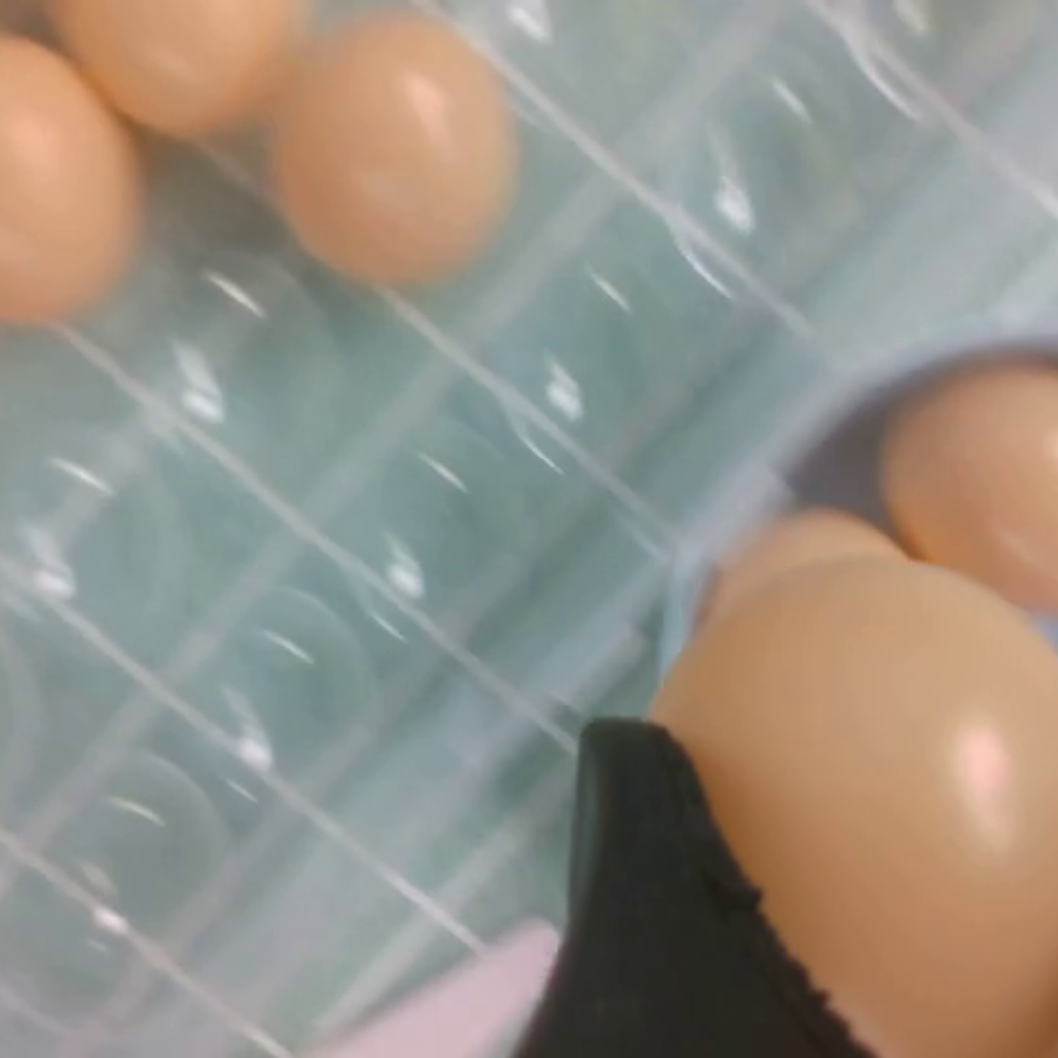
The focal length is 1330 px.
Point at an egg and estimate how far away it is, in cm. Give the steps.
Pixel: (395, 137)
Endpoints: (274, 146), (514, 146)
Apparent size = 514 - 274 = 240 px
Actual size ≈ 4.2 cm
Distance = focal length × actual size / apparent size = 1330 × 4.2 / 240 = 23.3 cm
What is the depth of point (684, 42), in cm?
25.6
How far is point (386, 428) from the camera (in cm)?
26.7
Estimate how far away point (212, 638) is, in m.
0.27
